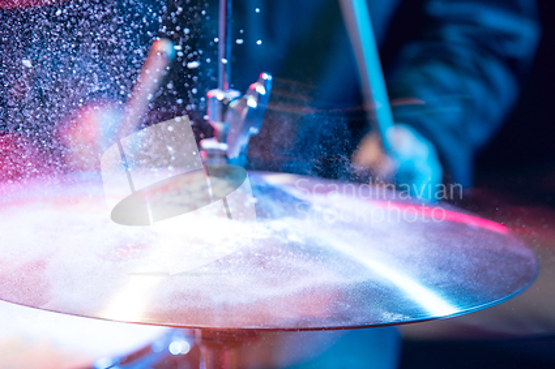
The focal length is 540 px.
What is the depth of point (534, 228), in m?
0.407
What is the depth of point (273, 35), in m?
0.457
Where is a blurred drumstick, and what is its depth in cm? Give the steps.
Pixel: (144, 94)
Edges: (129, 188), (163, 39)
Apparent size = sqrt((163 - 129)^2 + (188 - 39)^2) = 153 px
Physical size: about 13.0 cm
Depth = focal length * physical size / apparent size = 540 * 13.0 / 153 = 45.9 cm
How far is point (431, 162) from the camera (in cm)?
44.0
